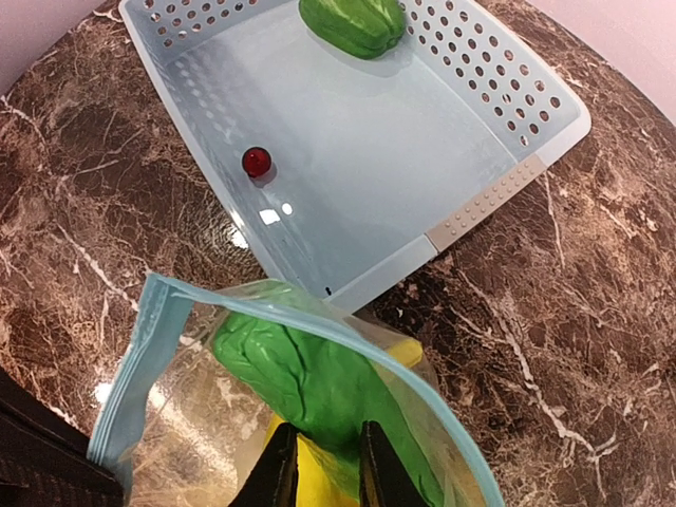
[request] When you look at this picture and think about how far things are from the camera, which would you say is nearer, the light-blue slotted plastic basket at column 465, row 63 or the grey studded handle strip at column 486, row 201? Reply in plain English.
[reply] Looks like the grey studded handle strip.
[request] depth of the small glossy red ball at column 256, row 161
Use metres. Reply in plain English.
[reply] Estimated at 0.235 m.
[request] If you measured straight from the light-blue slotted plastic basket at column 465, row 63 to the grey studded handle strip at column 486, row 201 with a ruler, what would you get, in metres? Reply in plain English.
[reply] 0.149 m or so.
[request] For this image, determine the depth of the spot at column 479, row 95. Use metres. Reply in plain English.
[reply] 0.245 m.
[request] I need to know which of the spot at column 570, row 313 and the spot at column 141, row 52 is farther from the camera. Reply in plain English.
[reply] The spot at column 570, row 313.
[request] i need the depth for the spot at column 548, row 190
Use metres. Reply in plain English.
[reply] The camera is 0.246 m from the spot at column 548, row 190.
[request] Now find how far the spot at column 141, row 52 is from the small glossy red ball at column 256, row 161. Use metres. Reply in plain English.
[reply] Around 0.109 m, point to point.
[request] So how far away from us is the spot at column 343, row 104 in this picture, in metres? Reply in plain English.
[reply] Close to 0.263 m.
